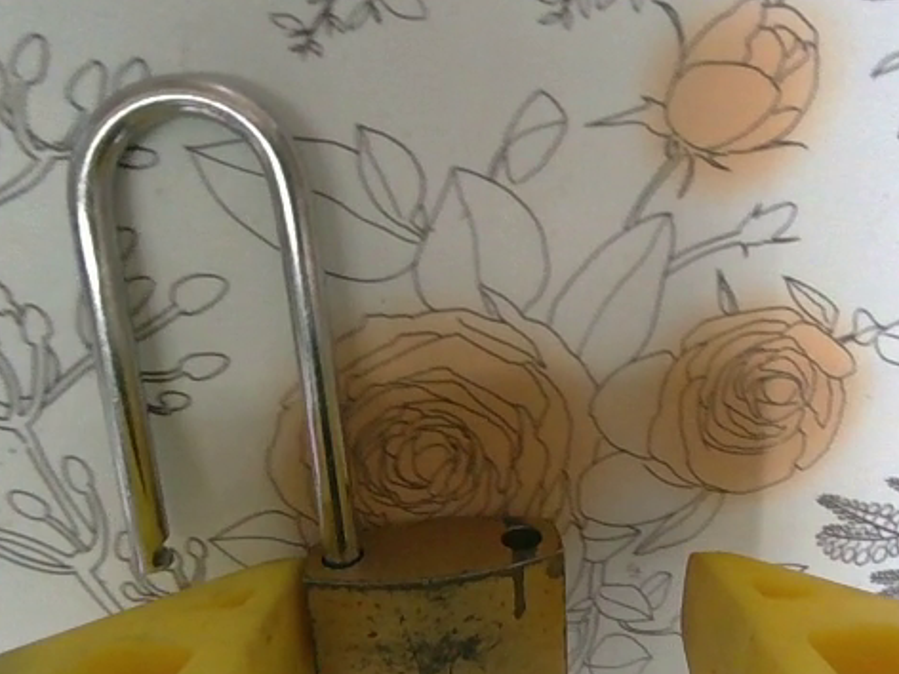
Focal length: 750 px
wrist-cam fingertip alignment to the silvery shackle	Left 3.2 cm and up 5.8 cm
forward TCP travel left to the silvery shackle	0.8 cm
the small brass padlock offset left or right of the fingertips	Left 0.8 cm
